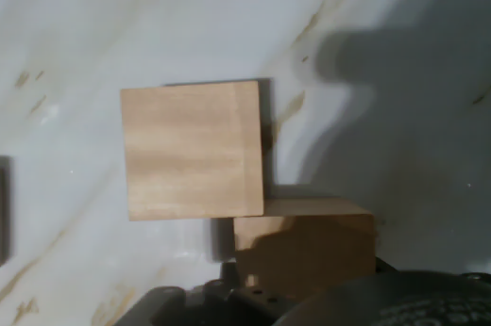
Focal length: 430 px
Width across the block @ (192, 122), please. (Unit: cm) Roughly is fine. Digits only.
6
